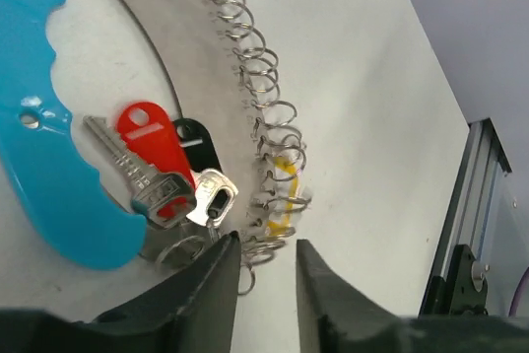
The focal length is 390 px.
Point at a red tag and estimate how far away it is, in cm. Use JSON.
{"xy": [146, 127], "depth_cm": 15.9}
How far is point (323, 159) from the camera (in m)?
0.251
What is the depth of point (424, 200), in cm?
34.6
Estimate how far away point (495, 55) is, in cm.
43.8
